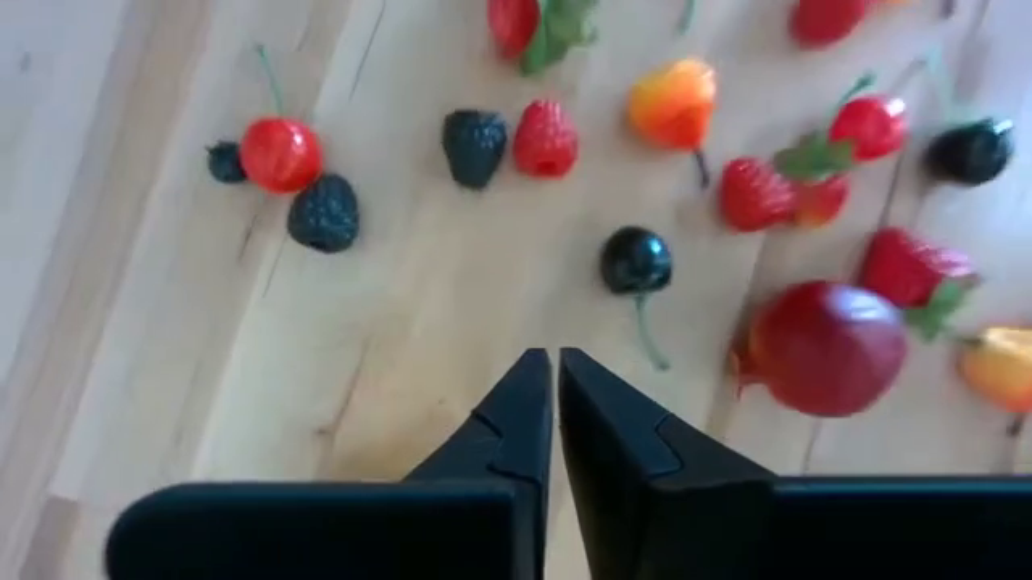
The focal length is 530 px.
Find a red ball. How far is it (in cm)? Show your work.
Location: (826, 347)
Endpoints: (828, 282), (828, 416)
Apparent size = 416 - 282 = 134 px
Actual size ≈ 4.4 cm
Distance from the camera = focal length × actual size / apparent size = 530 × 4.4 / 134 = 17.4 cm
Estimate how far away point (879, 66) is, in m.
0.207
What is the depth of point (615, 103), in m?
0.199
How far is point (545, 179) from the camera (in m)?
0.197
